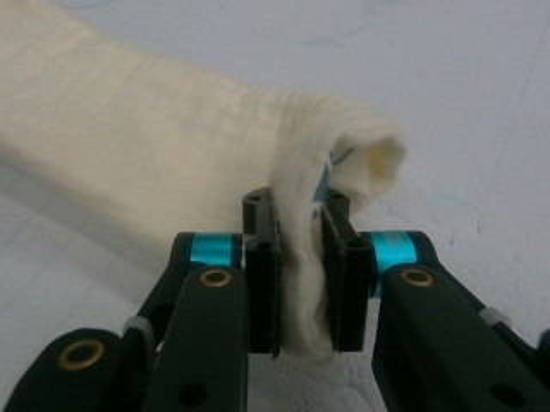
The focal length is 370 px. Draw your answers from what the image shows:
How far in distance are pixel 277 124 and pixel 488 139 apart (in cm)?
8.2

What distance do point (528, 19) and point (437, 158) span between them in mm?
102

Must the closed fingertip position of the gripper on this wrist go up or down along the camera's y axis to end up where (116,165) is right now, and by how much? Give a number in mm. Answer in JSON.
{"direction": "up", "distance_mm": 21}

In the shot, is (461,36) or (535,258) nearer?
(535,258)

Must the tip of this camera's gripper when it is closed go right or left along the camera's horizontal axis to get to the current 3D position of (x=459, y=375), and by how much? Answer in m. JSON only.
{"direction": "right", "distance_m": 0.021}

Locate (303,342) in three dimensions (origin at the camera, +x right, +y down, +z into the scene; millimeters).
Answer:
(6, 30, 84)

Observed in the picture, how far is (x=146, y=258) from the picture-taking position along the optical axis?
113 millimetres

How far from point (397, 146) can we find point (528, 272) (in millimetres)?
55

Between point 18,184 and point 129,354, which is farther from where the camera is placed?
point 18,184

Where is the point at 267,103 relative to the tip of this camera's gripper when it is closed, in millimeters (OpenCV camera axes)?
(-5, -44, 17)

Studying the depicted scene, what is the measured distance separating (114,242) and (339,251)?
0.263ft

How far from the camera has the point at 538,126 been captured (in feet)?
0.483

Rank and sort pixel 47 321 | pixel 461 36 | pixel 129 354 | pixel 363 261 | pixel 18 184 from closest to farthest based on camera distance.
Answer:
pixel 129 354 < pixel 363 261 < pixel 47 321 < pixel 18 184 < pixel 461 36

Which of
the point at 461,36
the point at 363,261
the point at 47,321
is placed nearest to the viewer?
the point at 363,261

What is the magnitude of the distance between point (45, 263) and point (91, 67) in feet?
0.256

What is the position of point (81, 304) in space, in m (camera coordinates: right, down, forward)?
(-0.061, 0.031, 0.114)

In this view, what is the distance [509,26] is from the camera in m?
0.180

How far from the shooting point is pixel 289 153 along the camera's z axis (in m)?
0.103

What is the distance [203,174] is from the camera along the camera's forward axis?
0.111 metres

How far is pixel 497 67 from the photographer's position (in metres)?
0.165

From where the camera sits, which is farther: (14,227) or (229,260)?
(14,227)

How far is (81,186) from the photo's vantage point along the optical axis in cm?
11.0

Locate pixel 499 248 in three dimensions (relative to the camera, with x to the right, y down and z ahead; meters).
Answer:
(0.070, 0.013, 0.121)

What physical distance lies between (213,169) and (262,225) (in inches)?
1.47

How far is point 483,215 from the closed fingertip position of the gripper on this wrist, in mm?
68

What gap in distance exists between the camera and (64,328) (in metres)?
0.110

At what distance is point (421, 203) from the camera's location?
0.427ft
